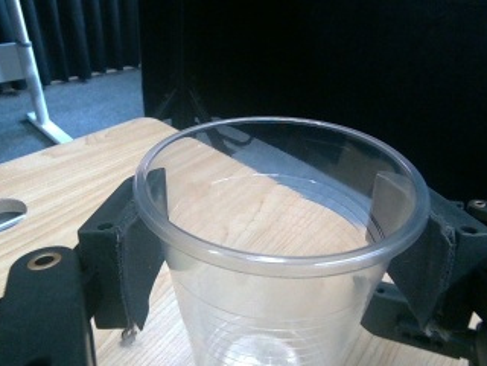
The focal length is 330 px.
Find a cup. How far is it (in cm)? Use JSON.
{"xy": [299, 200], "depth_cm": 14.3}
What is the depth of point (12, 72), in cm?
143.1
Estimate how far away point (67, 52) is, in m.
2.010
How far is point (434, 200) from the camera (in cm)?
8.3
